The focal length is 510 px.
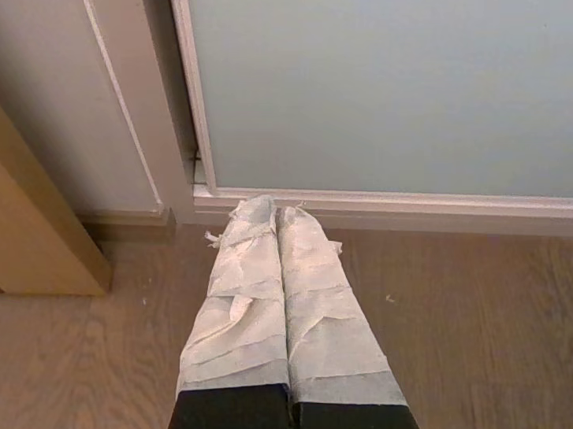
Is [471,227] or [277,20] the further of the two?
[471,227]

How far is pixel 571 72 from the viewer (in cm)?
54.3

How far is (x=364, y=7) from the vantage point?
0.466m

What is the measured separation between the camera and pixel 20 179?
44.8 cm

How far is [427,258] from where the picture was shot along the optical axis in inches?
31.34

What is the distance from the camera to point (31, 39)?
44.4 cm

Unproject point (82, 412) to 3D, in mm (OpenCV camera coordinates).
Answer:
(-277, 270, 659)

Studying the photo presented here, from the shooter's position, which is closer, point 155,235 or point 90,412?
point 90,412

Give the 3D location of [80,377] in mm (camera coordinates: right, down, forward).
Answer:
(-287, 228, 680)

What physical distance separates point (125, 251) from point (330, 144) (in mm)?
356

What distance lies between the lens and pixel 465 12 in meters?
0.475

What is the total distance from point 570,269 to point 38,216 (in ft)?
2.419

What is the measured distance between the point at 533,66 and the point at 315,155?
0.825 feet

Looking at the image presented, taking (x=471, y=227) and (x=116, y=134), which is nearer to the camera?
(x=116, y=134)

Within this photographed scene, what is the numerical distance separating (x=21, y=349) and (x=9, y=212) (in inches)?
11.88

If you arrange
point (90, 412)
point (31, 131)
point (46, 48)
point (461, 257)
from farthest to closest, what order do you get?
point (461, 257)
point (90, 412)
point (31, 131)
point (46, 48)

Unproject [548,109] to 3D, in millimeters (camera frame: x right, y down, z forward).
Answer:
(277, -112, 591)

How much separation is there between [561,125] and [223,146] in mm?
385

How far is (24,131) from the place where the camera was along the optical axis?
1.820 ft

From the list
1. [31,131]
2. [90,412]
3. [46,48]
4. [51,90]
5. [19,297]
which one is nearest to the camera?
[46,48]

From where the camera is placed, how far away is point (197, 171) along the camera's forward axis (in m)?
0.766

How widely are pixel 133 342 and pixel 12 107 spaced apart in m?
0.361

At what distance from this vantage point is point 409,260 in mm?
793
